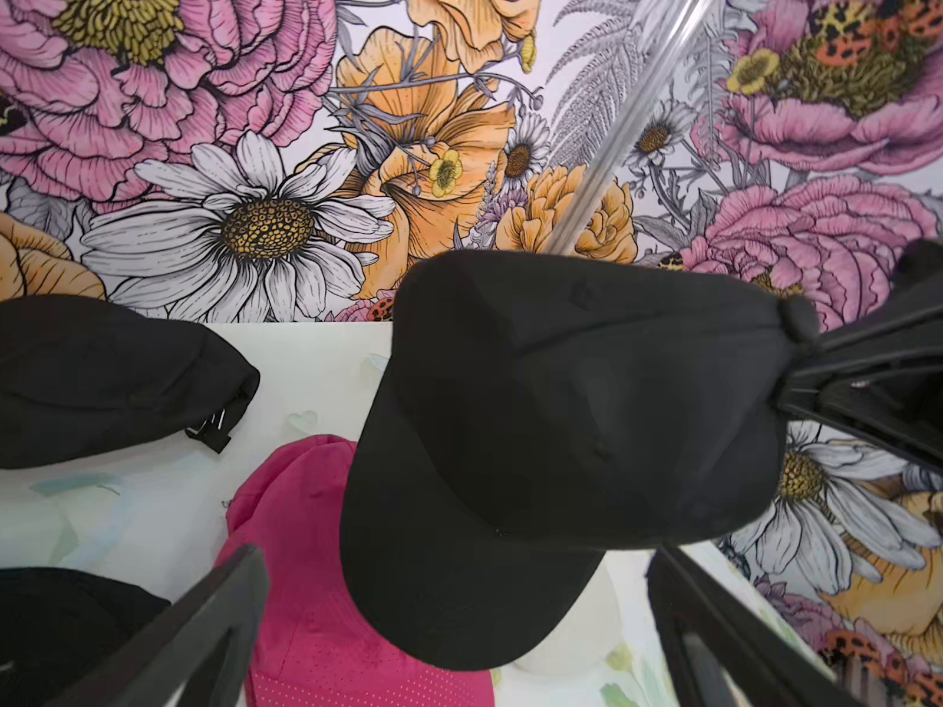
Prompt: On a centred gripper, which side is a bumper pad against the black cap at pixel 55,379 least needed, left or right?
A: right B: left
Response: A

Prompt: Between the claim that the hot pink cap at pixel 322,661 is further left than the black cap at pixel 55,379 and the claim that the black cap at pixel 55,379 is further left than the hot pink cap at pixel 322,661, which is correct, the second claim or the first claim?
A: the first claim B: the second claim
Response: B

Prompt: If the robot's rightward approach in the camera view was meant to end in line with the hot pink cap at pixel 322,661, which error did it make, overshot or stopped short?
A: stopped short B: overshot
Response: B

